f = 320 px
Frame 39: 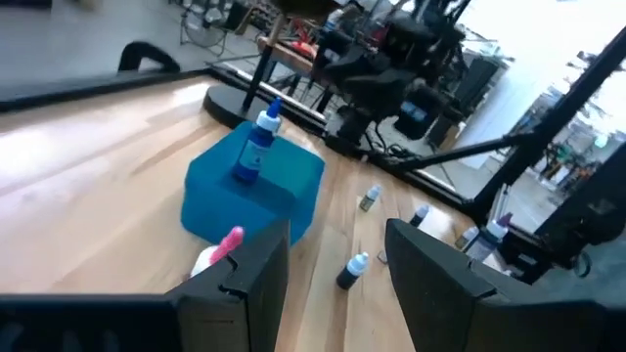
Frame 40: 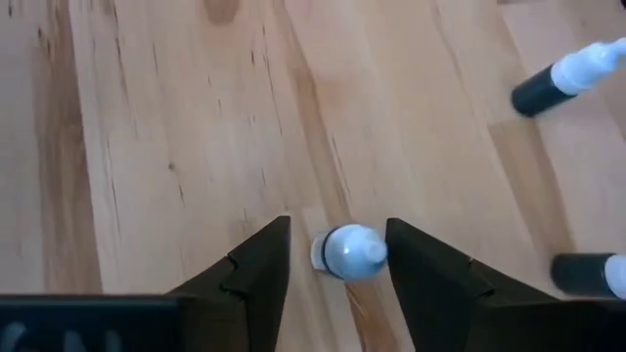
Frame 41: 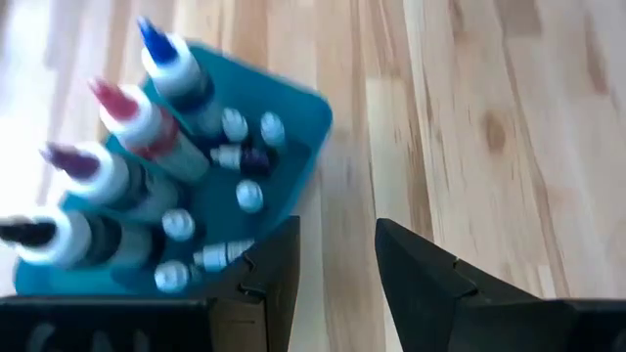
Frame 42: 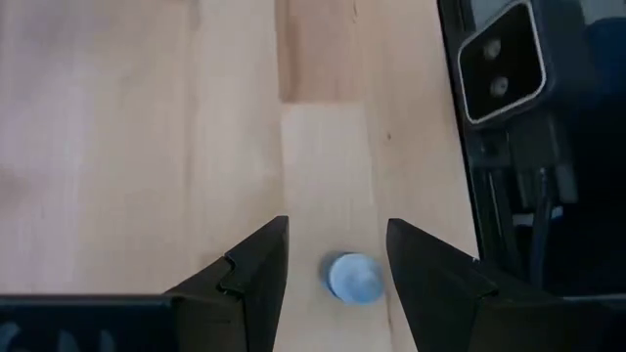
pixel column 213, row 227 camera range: 13.9 cm
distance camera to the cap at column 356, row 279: 13.5 cm
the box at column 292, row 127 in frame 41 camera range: 24.3 cm
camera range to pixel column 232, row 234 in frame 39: 16.5 cm
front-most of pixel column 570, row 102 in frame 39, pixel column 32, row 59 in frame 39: pixel column 570, row 102 in frame 39
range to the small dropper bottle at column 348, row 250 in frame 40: 9.2 cm
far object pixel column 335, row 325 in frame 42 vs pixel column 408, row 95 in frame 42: pixel column 408, row 95 in frame 42
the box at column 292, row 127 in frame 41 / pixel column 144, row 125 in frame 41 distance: 10.5 cm
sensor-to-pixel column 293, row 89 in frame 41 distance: 21.1 cm
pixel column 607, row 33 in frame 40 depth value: 19.3 cm
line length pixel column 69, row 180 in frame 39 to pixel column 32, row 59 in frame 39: 259.0 cm
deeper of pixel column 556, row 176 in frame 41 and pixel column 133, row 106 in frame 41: pixel column 556, row 176 in frame 41
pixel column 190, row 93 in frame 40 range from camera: 13.8 cm
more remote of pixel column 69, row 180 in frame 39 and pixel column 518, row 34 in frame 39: pixel column 518, row 34 in frame 39
